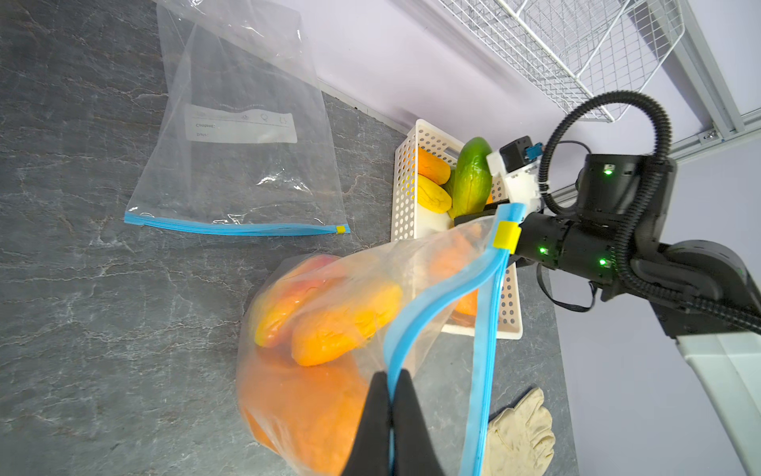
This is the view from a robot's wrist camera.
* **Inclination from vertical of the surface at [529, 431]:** 90 deg
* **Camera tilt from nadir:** 36 deg
